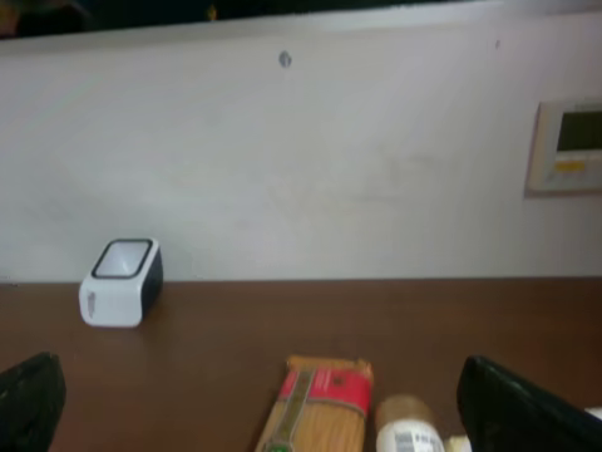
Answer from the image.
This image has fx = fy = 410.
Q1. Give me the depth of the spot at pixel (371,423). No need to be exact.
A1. 387 mm from the camera.

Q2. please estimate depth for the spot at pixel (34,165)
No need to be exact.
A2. About 604 mm.

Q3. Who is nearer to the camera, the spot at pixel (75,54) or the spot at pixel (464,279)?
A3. Looks like the spot at pixel (75,54).

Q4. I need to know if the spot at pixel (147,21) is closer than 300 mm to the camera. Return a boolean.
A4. false

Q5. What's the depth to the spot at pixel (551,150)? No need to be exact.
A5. The camera is 588 mm from the spot at pixel (551,150).

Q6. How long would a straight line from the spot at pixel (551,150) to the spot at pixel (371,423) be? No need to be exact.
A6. 445 mm or so.

